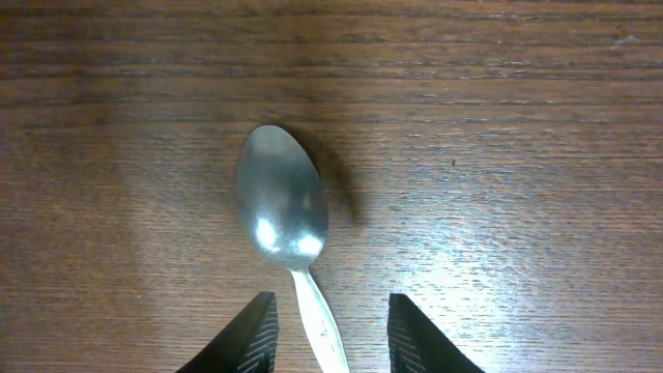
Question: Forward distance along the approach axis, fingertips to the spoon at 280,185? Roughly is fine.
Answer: 2 cm.

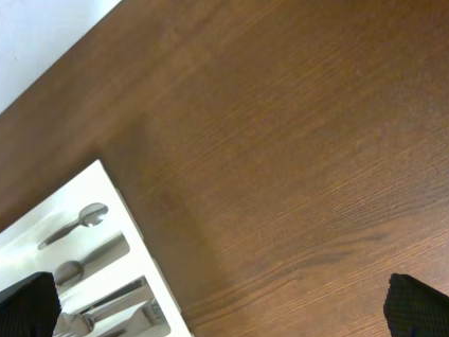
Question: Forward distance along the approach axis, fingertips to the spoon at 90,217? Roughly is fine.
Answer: 32 cm.

